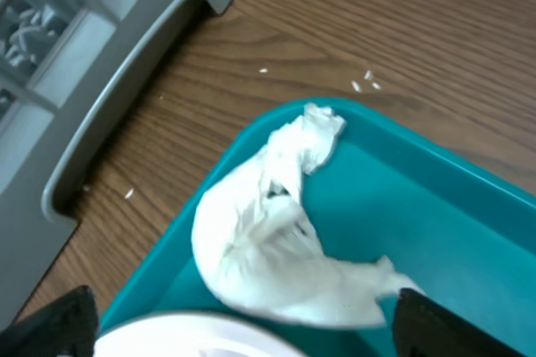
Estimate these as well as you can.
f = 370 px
how much sideways and how much vertical for the gripper to target the grey dish rack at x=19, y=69
Left by 96 millimeters, then up by 47 millimeters
How should I move, left or right, to get my gripper in line with the teal tray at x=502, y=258?
Right
In the left-right direction, how far is the white napkin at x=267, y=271 from the fingers?
Right by 10 millimeters
If the gripper moves 23 millimeters in the direction it points, is it still short of the white napkin, or not?
Yes
Report the distance the teal tray lies ahead of the fingertips along the gripper's heading.
52 millimeters
